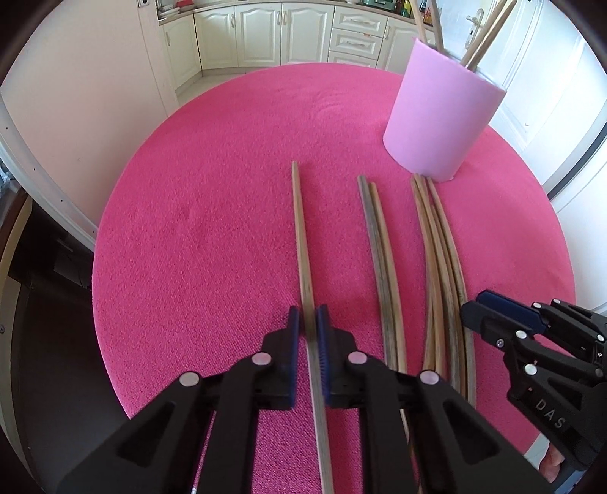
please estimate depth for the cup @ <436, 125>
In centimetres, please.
14.0 cm, roughly.
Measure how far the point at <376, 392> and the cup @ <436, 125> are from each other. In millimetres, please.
Roughly 181 mm.
